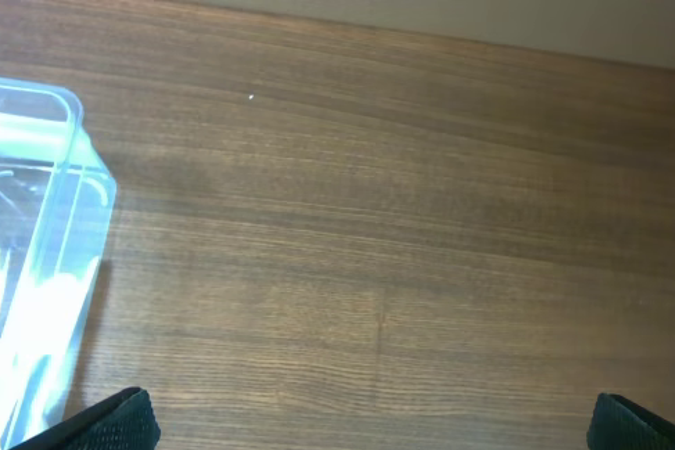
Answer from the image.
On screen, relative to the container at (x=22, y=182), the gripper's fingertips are lower.
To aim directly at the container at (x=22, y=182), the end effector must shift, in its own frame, down.
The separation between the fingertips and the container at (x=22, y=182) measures 40.0 centimeters.
